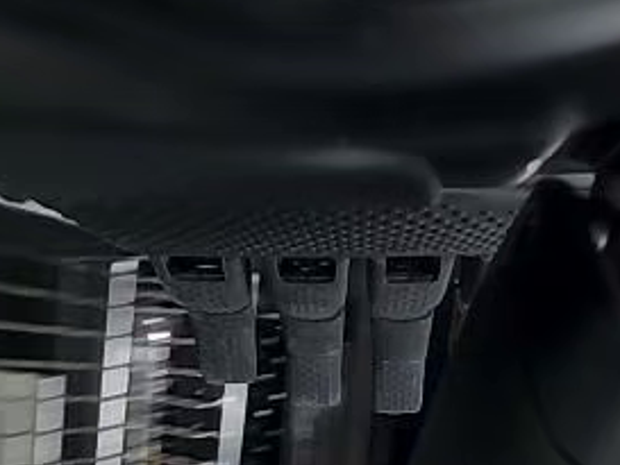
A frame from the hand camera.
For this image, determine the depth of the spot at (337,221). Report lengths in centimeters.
7.7 cm

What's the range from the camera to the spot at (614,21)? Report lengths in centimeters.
5.4 cm

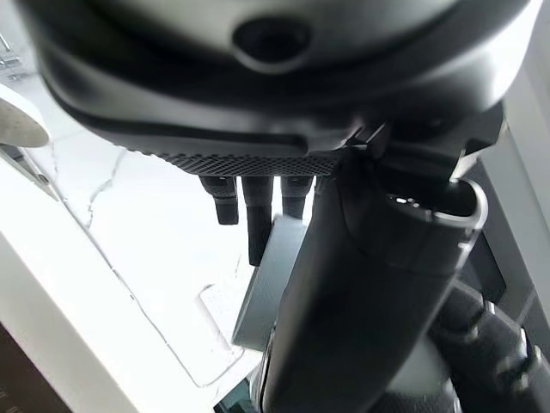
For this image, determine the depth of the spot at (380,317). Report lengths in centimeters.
6.9 cm

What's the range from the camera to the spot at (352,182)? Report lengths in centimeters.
6.6 cm

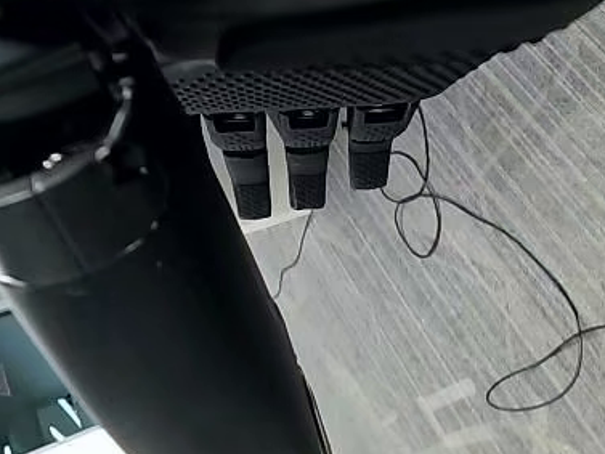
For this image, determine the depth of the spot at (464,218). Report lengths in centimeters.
114.7 cm

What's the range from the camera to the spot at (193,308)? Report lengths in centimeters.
6.0 cm

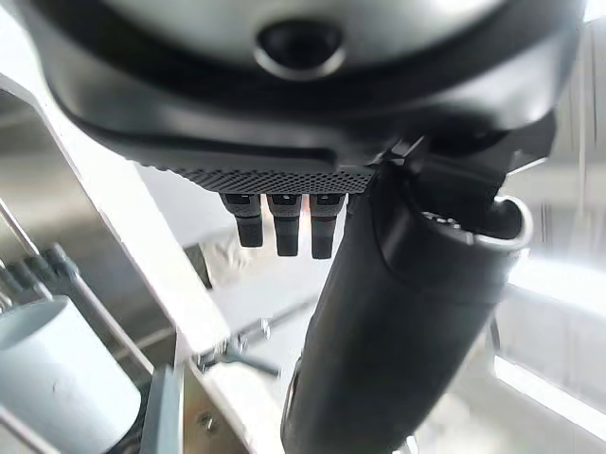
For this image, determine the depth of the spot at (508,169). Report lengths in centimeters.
5.7 cm

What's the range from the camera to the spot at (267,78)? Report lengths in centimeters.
5.1 cm

